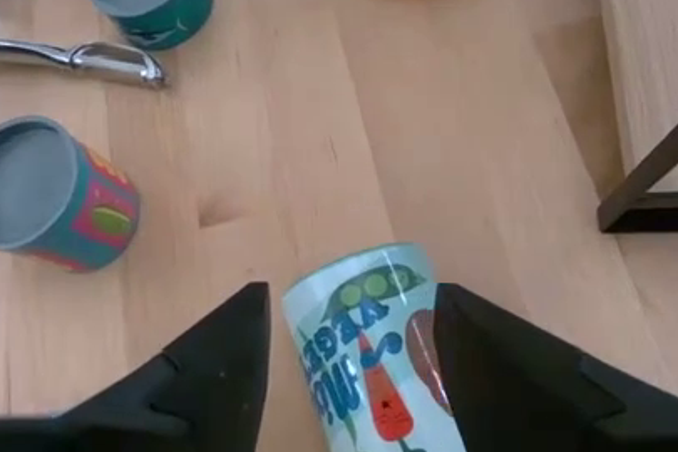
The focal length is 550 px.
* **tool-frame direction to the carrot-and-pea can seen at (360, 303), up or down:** down
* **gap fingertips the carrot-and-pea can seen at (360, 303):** 0.083 metres
